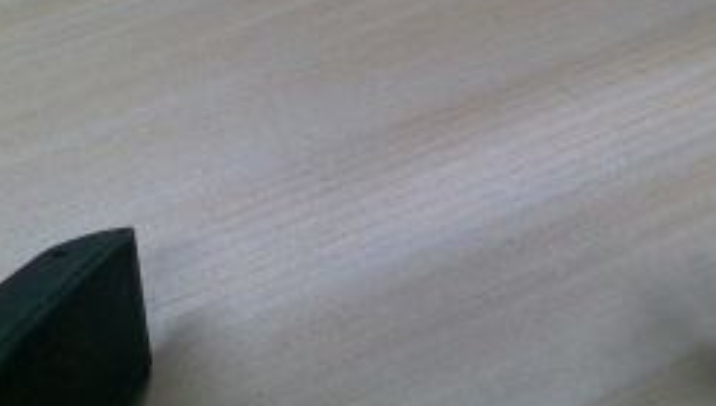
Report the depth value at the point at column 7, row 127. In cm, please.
12.1 cm

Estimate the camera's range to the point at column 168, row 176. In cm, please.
11.5 cm

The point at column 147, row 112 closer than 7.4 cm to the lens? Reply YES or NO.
NO

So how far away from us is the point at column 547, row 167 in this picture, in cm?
11.4 cm

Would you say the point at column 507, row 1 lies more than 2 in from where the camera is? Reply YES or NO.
YES

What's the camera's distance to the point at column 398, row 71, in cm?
12.5 cm

